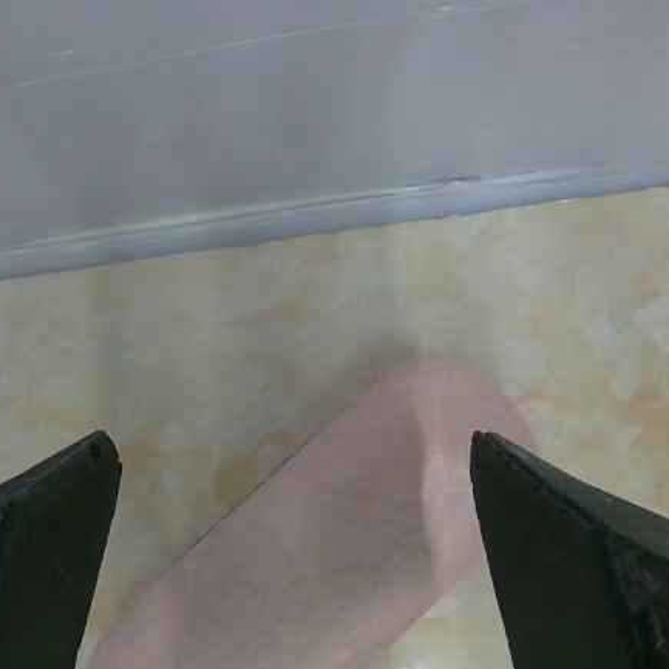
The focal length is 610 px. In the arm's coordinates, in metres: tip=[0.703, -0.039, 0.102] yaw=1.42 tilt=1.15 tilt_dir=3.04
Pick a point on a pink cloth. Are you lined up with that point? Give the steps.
Pink cloth: pixel (342, 549)
Where the gripper would land, going straight down: (308, 464)
Offset right in the picture ≈ 0.010 m
Offset up in the picture ≈ -0.024 m
Picture right, in the arm's axes = (cos(yaw), sin(yaw)) = (cos(1.42), sin(1.42)) = (0.150, 0.989)
Picture up, in the arm's axes = (-sin(yaw), cos(yaw)) = (-0.989, 0.150)
Move = offset right × picture right + offset up × picture up = 0.010 × (0.150, 0.989) + (-0.024) × (-0.989, 0.150) = (0.025, 0.006) m
New position = tip + move = (0.703, -0.039) + (0.025, 0.006) = (0.728, -0.033) m
Distance to move = √(0.025² + 0.006²) = 0.026 m
Lined up (within 0.02 m)? 0.026 ≥ 0.02, so no
